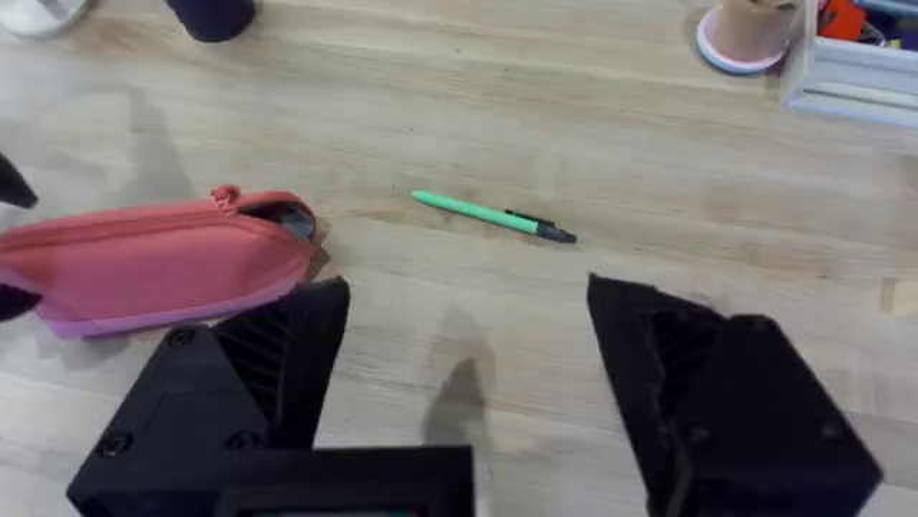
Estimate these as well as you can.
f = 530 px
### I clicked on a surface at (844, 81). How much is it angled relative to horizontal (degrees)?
48°

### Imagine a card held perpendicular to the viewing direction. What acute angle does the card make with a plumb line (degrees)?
69°

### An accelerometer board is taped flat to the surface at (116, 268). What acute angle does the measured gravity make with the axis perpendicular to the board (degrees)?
56°

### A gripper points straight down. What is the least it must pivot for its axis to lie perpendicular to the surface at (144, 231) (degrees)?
14°

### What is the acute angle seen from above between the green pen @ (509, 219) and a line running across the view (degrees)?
19°

